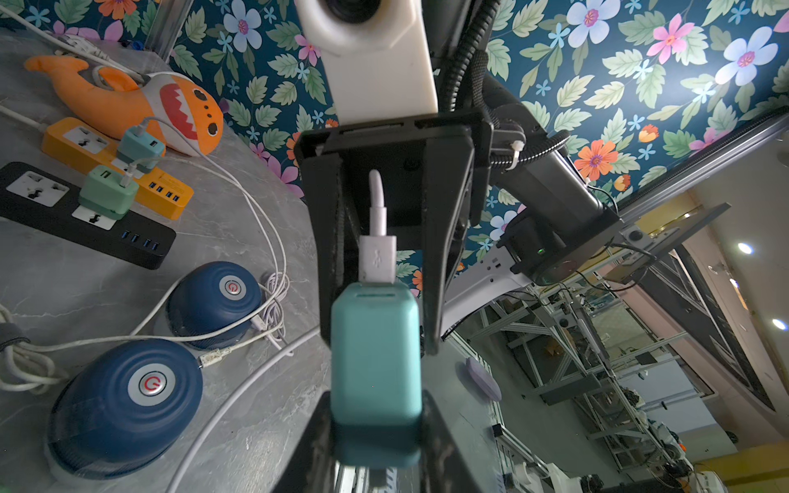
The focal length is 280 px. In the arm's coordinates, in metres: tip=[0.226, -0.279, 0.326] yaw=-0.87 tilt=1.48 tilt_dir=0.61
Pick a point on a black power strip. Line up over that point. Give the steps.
Black power strip: at (64, 221)
Spot straight below the gripper: below the picture
Gap right in the picture ≈ -0.218 m
Gap up in the picture ≈ 0.216 m
Picture right, in the arm's axes = (cos(yaw), sin(yaw)) = (cos(-0.87), sin(-0.87)) = (0.645, -0.764)
Picture up, in the arm's axes = (-sin(yaw), cos(yaw)) = (0.764, 0.645)
Move = gap right · picture right + gap up · picture up = -0.218 · (0.645, -0.764) + 0.216 · (0.764, 0.645) = (0.024, 0.306) m
Target = tip + move = (0.226, -0.279) + (0.024, 0.306) = (0.250, 0.027) m
Length of the move = √(0.024² + 0.306²) = 0.307 m
Already lined up (within 0.02 m)? 0.307 ≥ 0.02, so no
